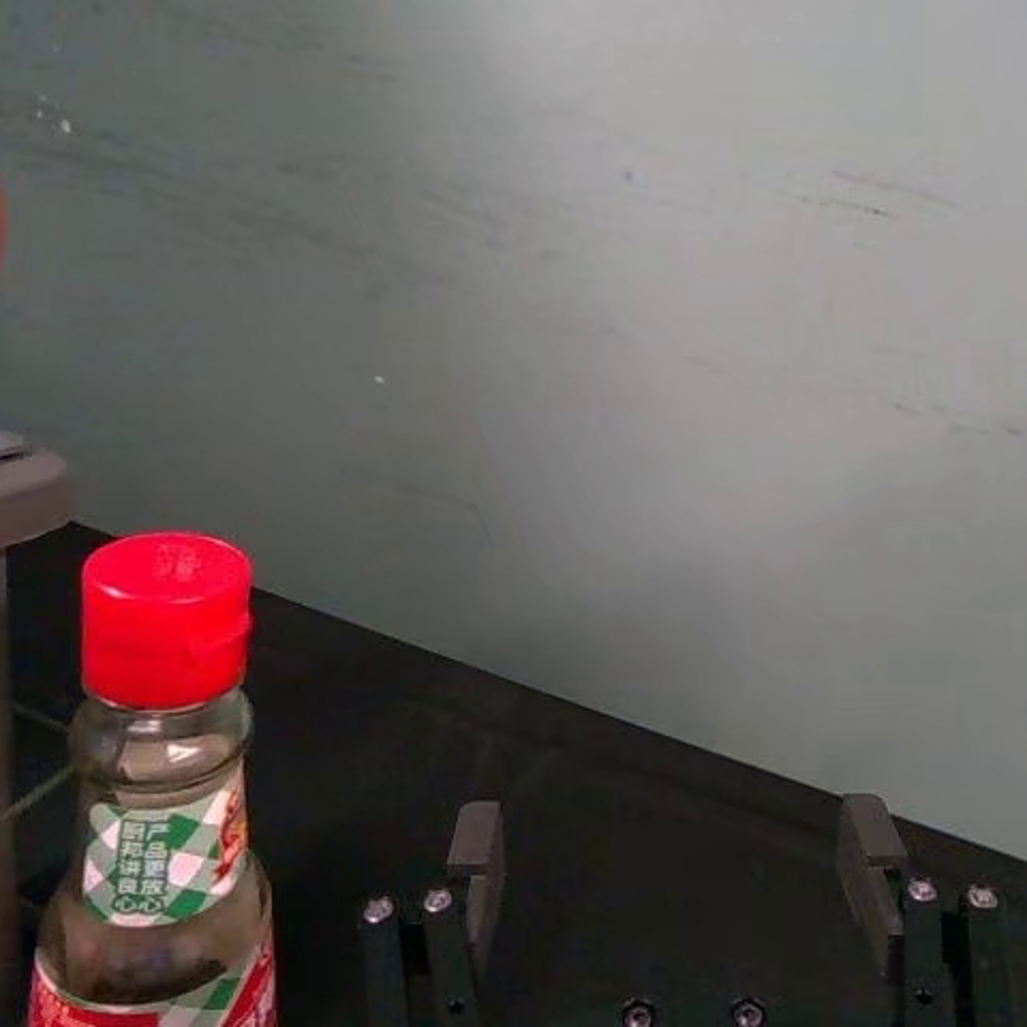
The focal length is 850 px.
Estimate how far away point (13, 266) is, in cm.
78.4
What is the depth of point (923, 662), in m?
0.690
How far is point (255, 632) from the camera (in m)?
0.425
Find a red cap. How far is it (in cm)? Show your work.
Position in the image: (165, 598)
Edge pixels: (166, 533), (166, 707)
Apparent span = 707 - 533 = 174 px
Real span ≈ 3.4 cm
Distance = focal length * real span / apparent span = 850 * 3.4 / 174 = 16.6 cm
